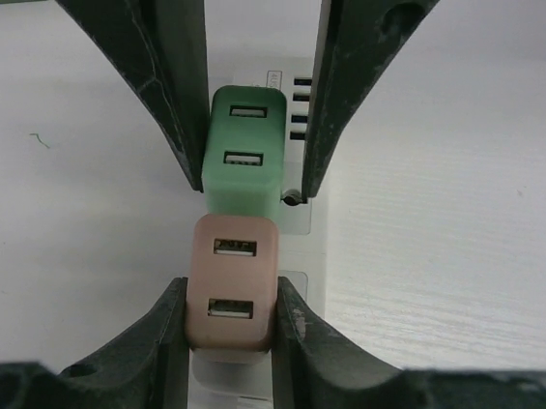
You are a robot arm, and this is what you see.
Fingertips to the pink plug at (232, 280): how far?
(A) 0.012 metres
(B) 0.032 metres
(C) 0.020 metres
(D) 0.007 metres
B

